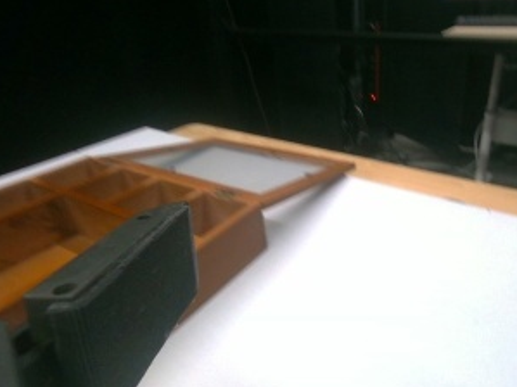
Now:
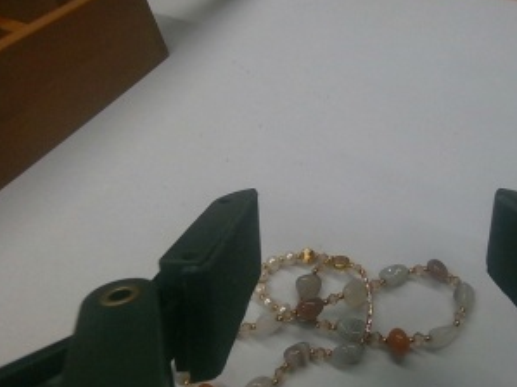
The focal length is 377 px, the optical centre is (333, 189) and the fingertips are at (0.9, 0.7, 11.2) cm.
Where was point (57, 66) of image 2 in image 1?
[209, 262]
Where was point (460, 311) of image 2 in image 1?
out of view
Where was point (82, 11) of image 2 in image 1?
[230, 228]
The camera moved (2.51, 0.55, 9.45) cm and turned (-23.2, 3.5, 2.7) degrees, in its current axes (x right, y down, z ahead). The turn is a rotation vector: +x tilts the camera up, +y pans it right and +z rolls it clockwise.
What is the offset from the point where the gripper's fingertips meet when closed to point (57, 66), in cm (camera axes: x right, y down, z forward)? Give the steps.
In image 1: (209, 262)
Lens distortion: small
With the camera's turn undone = (209, 262) rotated by (23.2, -3.5, -2.7) degrees = (182, 114)
Parallax in x = 182 - 57 = 125 px
Pixels from centre = 182 - 333 = -151 px
Depth = (focal length × move right - pixels from centre × move ahead) / parallax = (377 × 2.51 - (-151) × 9.45) / 125 = (946.27 - (-1426.95)) / 125 = 2373.22 / 125 = 19.0 cm
Right of the camera ≈ -14.1 cm
Down from the camera ≈ -6.3 cm
From the fingertips = (right, down, depth) - fingertips = (-14.1, -6.3, 19.0) - (0.9, 0.7, 11.2) = (-15.0, -7.0, 7.8) cm
Would the fingertips close on that exact spot? no
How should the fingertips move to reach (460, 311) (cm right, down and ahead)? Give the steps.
In image 1: out of view, so can't triangulate
Estimated depth ≈ 13.9 cm
Right of the camera = (x - centre x) × depth / focal length = (460 - 333) × 13.9 / 377 = 4.7 cm
Down from the camera = (y - centre y) × depth / focal length = (311 - 189) × 13.9 / 377 = 4.5 cm
From the fingertips = (right, down, depth) - fingertips = (4.7, 4.5, 13.9) - (0.9, 0.7, 11.2) = (3.8, 3.8, 2.7) cm
Would the fingertips close on that exact spot? no
